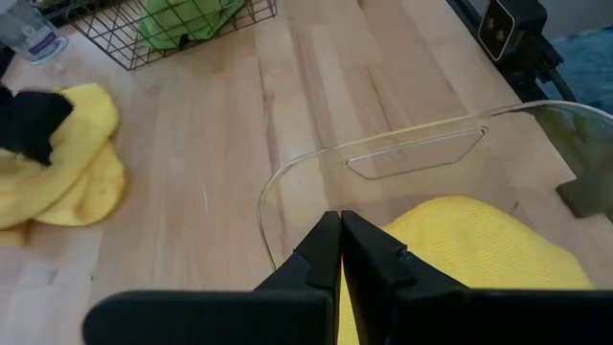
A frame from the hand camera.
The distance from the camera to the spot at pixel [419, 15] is 37.1 cm.
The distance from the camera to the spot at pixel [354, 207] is 26.7 cm.
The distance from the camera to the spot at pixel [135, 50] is 49.1 cm.
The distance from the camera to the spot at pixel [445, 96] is 30.2 cm.
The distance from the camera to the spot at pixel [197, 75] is 41.9 cm.
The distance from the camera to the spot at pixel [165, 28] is 41.9 cm.
